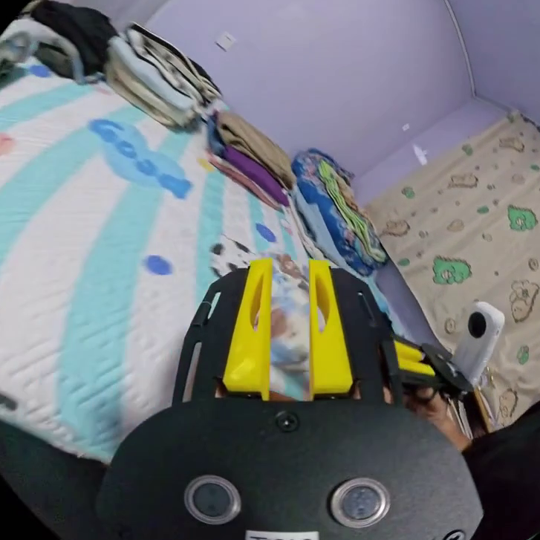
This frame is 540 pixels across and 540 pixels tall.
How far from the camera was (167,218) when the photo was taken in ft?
1.344

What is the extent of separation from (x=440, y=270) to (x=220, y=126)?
1.756 metres

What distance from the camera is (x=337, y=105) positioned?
161.6 cm

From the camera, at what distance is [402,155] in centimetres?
194.3

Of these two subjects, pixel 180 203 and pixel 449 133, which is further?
pixel 449 133

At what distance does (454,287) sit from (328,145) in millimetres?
1846

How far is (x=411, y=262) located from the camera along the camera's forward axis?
1499 mm

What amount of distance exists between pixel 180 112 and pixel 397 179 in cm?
222.4

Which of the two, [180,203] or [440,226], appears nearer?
[180,203]

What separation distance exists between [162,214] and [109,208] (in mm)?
116

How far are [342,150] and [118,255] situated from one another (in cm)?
239.5

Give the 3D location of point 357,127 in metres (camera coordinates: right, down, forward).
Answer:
(0.920, -1.551, 1.814)

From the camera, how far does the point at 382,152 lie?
6.768 ft

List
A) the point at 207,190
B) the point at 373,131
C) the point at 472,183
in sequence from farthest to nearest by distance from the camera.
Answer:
the point at 373,131 → the point at 472,183 → the point at 207,190

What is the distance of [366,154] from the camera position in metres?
2.065

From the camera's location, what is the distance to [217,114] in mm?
753

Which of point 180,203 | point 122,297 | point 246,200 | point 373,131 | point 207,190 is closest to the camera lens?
point 122,297

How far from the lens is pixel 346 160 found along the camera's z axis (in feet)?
6.915

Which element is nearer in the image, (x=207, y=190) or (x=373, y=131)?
(x=207, y=190)

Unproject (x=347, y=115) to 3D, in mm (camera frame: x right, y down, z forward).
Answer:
(764, -1602, 1704)

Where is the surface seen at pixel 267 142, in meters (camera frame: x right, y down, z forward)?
(-0.025, -0.576, 0.842)

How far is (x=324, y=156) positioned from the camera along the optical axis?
6.580ft

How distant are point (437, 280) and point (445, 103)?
229.0cm
